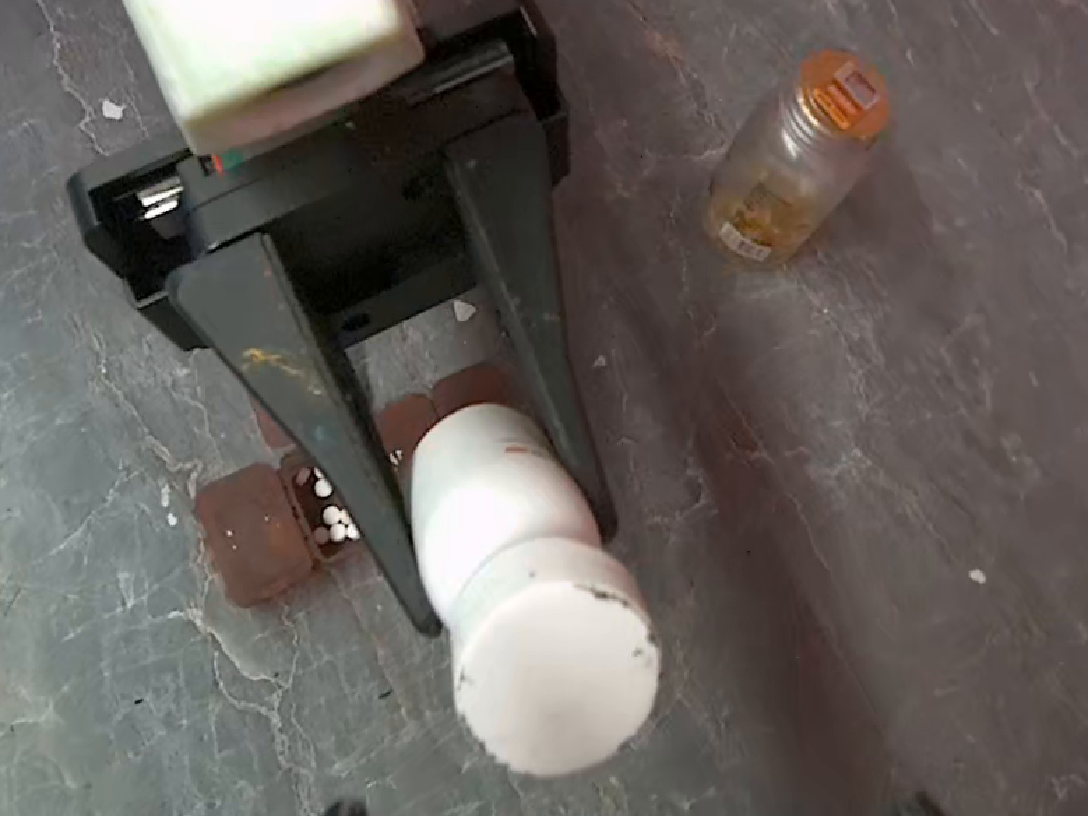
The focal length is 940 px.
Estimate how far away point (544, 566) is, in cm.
14.3
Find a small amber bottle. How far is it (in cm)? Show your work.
Location: (798, 159)
Opposite edges: (723, 245), (872, 68)
Span in the image = sqrt((872 - 723)**2 + (245 - 68)**2) = 231 px
Real span ~ 9.2 cm
Distance = focal length * real span / span in the image = 940 * 9.2 / 231 = 37.4 cm
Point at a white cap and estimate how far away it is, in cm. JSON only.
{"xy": [556, 674], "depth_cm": 14.0}
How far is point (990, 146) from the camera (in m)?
0.496
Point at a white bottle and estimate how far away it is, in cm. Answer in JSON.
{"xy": [507, 506], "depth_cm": 16.7}
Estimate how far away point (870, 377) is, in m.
0.425
